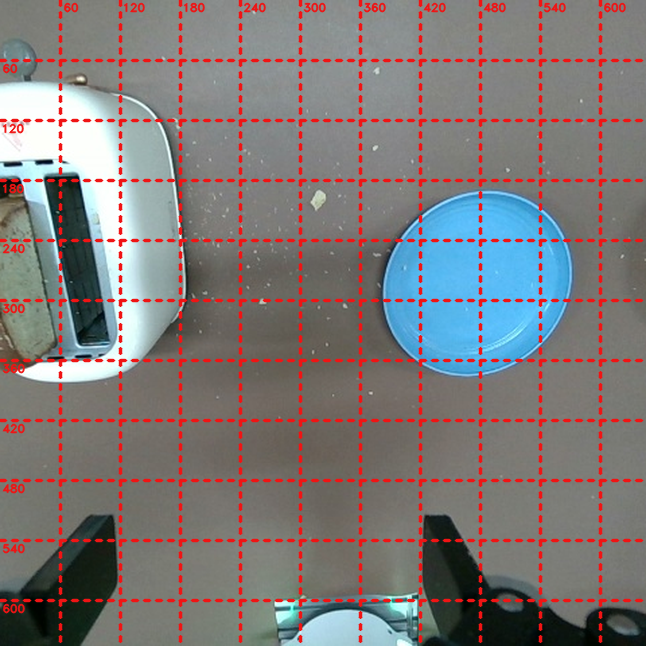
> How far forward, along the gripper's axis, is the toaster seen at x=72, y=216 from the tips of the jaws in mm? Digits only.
246
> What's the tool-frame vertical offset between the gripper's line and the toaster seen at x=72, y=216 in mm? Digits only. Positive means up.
+128
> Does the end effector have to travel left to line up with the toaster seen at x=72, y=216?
Yes.
